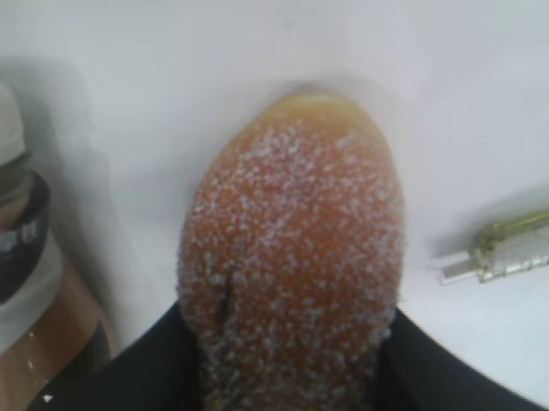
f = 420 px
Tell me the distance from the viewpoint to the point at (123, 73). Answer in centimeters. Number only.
11.7

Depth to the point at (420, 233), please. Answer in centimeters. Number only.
13.0

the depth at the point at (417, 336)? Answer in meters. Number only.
0.084

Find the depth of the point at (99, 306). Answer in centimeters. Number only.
15.6

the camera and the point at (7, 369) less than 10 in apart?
Yep.

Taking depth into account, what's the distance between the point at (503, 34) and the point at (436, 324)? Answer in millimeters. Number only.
97

